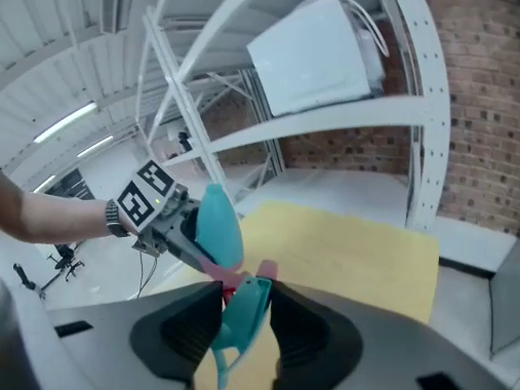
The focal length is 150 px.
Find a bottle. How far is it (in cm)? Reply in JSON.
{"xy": [218, 222], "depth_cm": 21.4}
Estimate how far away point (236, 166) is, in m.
1.903
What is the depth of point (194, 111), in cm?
77.1
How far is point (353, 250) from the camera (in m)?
0.326
